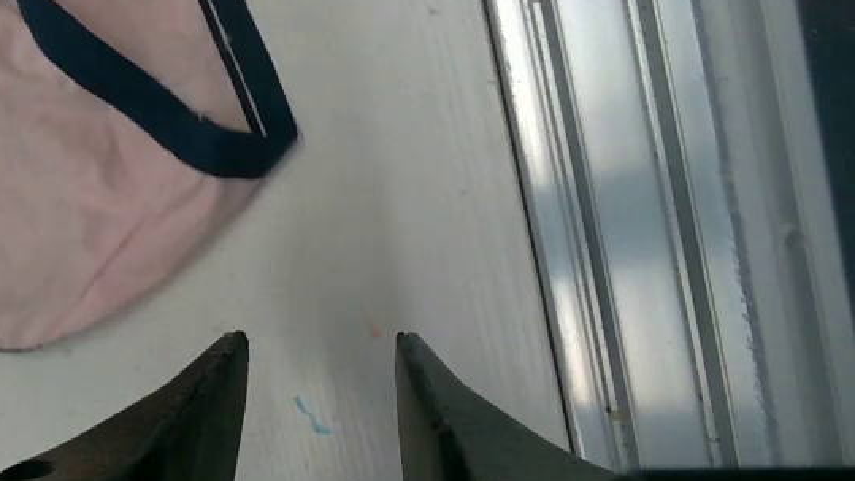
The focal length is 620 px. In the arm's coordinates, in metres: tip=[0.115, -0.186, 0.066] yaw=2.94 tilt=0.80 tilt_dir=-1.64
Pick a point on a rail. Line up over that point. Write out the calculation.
Rail: pixel (632, 172)
Going straight down, the gripper lands at: (353, 304)
Gap right in the picture ~ 0.087 m
Gap up in the picture ~ 0.043 m
Picture right, in the arm's axes = (cos(yaw), sin(yaw)) = (cos(2.94), sin(2.94)) = (-0.980, 0.200)
Picture up, in the arm's axes = (-sin(yaw), cos(yaw)) = (-0.200, -0.980)
Move = gap right * picture right + gap up * picture up = 0.087 * (-0.980, 0.200) + 0.043 * (-0.200, -0.980) = (-0.094, -0.025) m
Target = tip + move = (0.115, -0.186) + (-0.094, -0.025) = (0.021, -0.211) m
Distance to move = sqrt((-0.094)**2 + (-0.025)**2) = 0.097 m
Lined up before moving (within 0.02 m)? 0.097 >= 0.02, so no
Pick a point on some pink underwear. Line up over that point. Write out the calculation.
Pink underwear: pixel (15, 156)
Going straight down, the gripper lands at: (353, 304)
Gap right in the picture ~ -0.118 m
Gap up in the picture ~ 0.049 m
Picture right, in the arm's axes = (cos(yaw), sin(yaw)) = (cos(2.94), sin(2.94)) = (-0.980, 0.200)
Picture up, in the arm's axes = (-sin(yaw), cos(yaw)) = (-0.200, -0.980)
Move = gap right * picture right + gap up * picture up = -0.118 * (-0.980, 0.200) + 0.049 * (-0.200, -0.980) = (0.106, -0.072) m
Target = tip + move = (0.115, -0.186) + (0.106, -0.072) = (0.221, -0.258) m
Distance to move = sqrt(0.106**2 + (-0.072)**2) = 0.128 m
Lined up before moving (within 0.02 m)? 0.128 >= 0.02, so no
